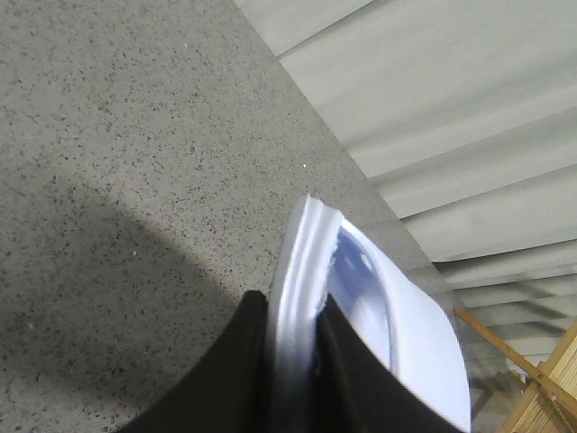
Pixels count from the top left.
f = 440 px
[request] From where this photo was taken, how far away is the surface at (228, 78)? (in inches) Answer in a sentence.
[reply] I'd estimate 17.0 inches.
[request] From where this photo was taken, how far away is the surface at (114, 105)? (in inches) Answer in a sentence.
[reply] I'd estimate 11.9 inches.
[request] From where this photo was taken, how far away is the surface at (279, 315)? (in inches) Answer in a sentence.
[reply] I'd estimate 3.7 inches.
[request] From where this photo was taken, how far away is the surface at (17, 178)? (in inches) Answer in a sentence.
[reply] I'd estimate 9.3 inches.
